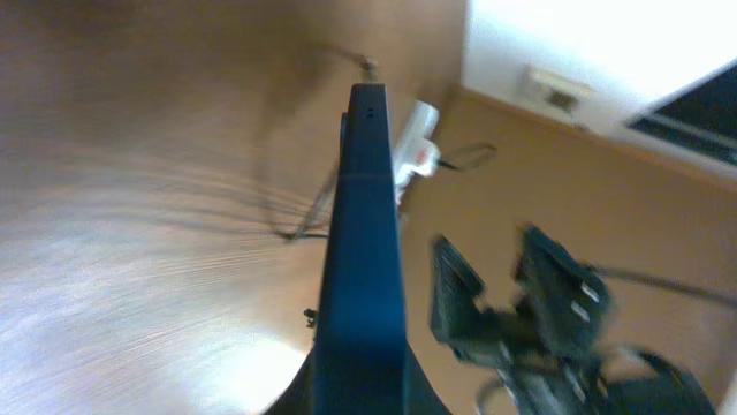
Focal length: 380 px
what's the real distance the point at <316, 52> to the point at <708, 307>
=> roughly 40.2 inches
How far into the scene is the point at <316, 52>, counting from the camera?
=> roughly 9.7 inches
How far does the point at <537, 219> lie from the point of view of this shot?
=> roughly 35.8 inches
Is the point at <708, 307> at a shallower depth than the point at <271, 88>?
=> nope
How far back from the point at <537, 306> is the point at <644, 96> along the optical axis?
=> roughly 16.7 inches
